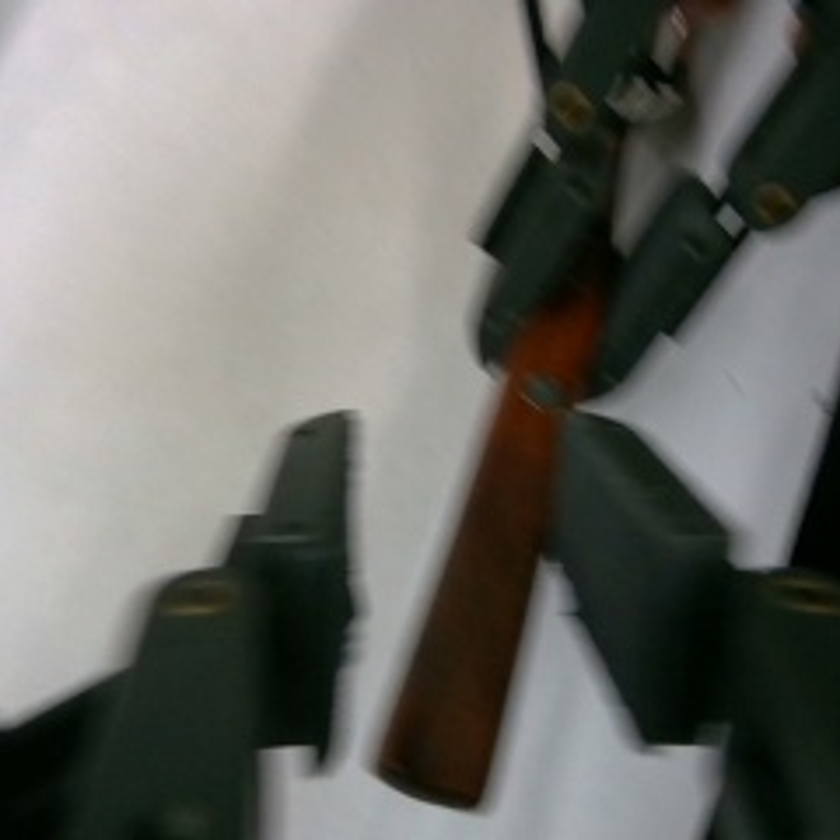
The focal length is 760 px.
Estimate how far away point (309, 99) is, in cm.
19.3
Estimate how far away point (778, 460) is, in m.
0.156
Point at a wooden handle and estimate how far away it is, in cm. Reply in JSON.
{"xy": [453, 691], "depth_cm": 10.6}
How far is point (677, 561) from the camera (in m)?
0.070
